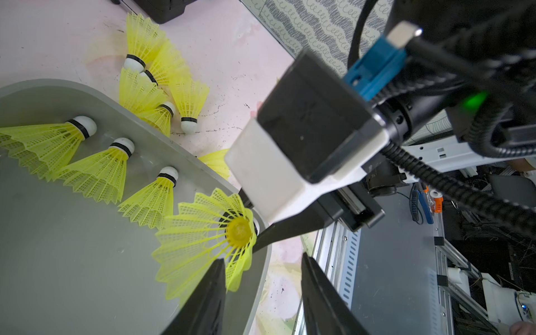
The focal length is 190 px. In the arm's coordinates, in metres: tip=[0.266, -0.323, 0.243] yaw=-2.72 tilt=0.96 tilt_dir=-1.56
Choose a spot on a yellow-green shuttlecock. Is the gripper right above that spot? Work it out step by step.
Yellow-green shuttlecock: at (149, 205)
Going straight down, the gripper lands at: (190, 253)
Gap right in the picture ≈ -0.061 m
Gap up in the picture ≈ 0.052 m
Picture right, in the arm's axes = (cos(yaw), sin(yaw)) = (cos(-2.72), sin(-2.72)) = (-0.912, -0.409)
Picture up, in the arm's axes = (-sin(yaw), cos(yaw)) = (0.409, -0.912)
Move = gap right × picture right + gap up × picture up = -0.061 × (-0.912, -0.409) + 0.052 × (0.409, -0.912) = (0.077, -0.022) m
Goal = tip + move = (0.266, -0.323) + (0.077, -0.022) = (0.343, -0.345) m
Distance to move = √(0.077² + (-0.022)²) = 0.080 m
Lined up (within 0.02 m)? 0.080 ≥ 0.02, so no
